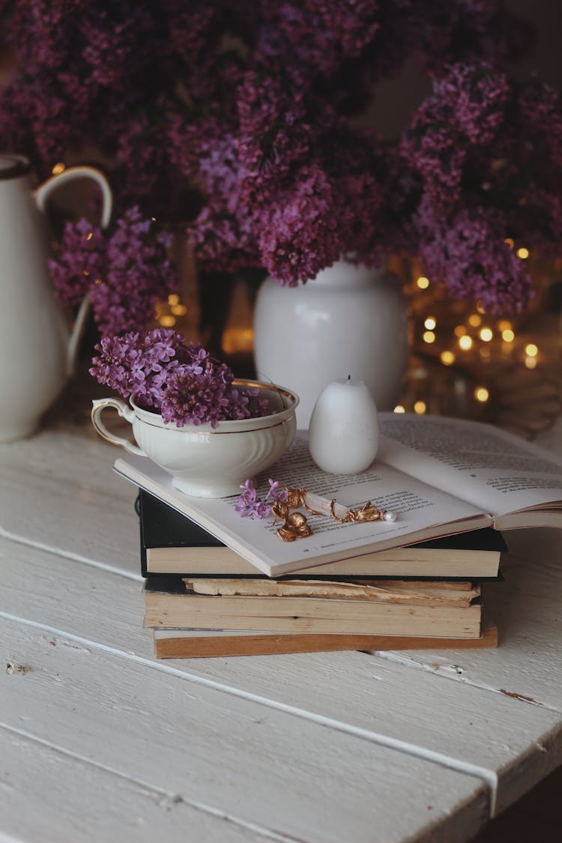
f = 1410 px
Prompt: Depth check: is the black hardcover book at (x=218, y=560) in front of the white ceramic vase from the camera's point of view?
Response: yes

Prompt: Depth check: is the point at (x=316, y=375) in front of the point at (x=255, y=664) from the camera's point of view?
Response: no

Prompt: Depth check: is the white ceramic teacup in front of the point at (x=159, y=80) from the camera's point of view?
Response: yes

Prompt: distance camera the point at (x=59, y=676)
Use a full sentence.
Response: The scene depth at the point at (x=59, y=676) is 786 millimeters.

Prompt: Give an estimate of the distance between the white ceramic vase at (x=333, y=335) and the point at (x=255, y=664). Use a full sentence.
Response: The direct distance between the white ceramic vase at (x=333, y=335) and the point at (x=255, y=664) works out to 356 millimeters.

